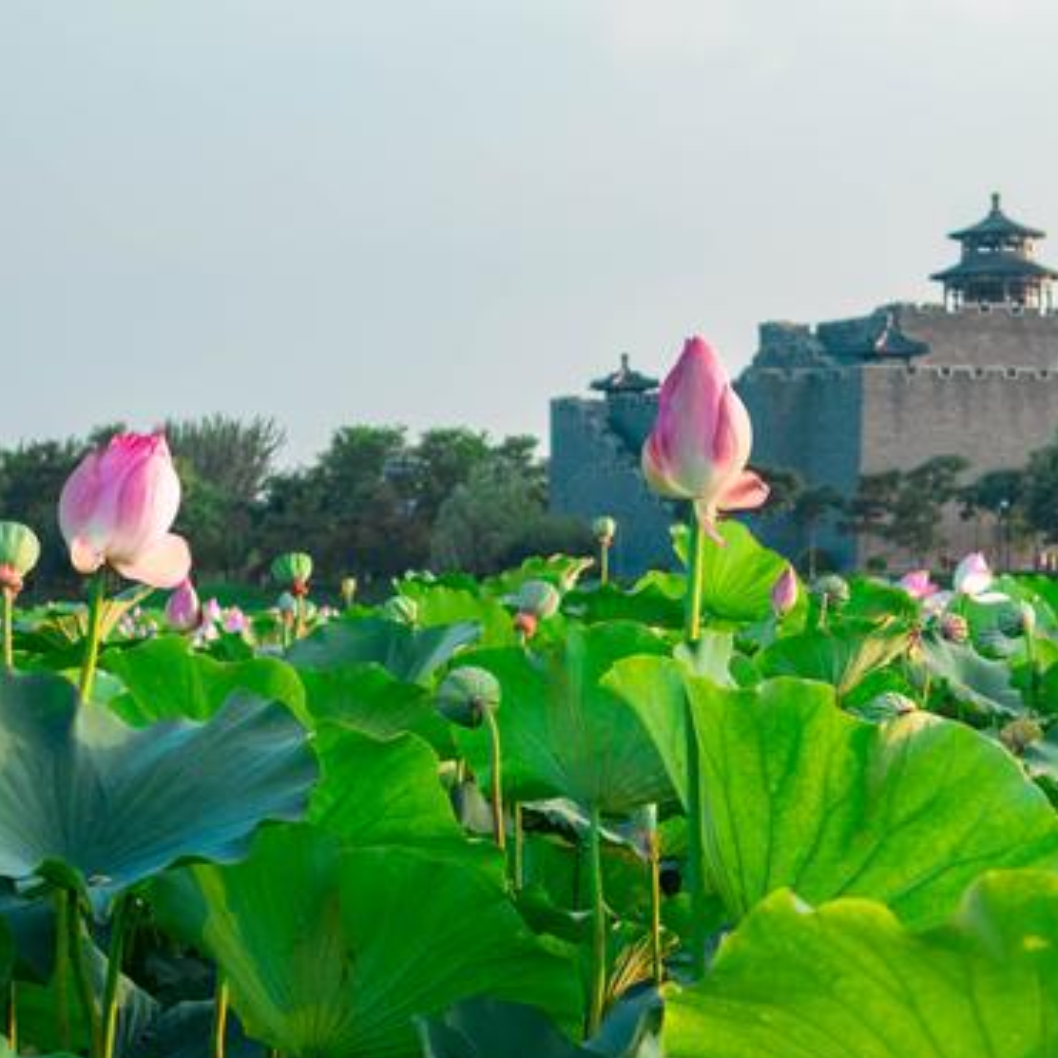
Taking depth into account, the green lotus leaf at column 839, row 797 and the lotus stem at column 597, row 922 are 0.27 metres apart.
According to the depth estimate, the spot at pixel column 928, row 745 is 3.32 metres from the camera.
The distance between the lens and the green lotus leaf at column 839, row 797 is 3.32 metres.
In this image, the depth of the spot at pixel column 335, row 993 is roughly 3.33 metres.
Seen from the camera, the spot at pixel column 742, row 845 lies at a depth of 3.32 metres.
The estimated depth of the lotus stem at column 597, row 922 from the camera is 3.36 metres.
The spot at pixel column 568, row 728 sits 3.38 metres from the camera.
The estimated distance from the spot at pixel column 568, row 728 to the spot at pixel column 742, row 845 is 0.21 metres.
